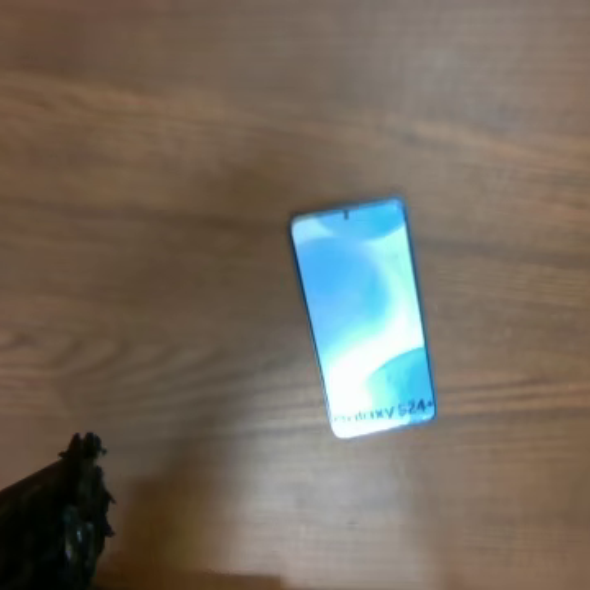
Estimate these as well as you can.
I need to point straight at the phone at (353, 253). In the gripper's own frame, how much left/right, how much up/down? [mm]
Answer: 4 mm to the left, 52 mm down
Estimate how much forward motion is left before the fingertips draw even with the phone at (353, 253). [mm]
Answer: 244 mm
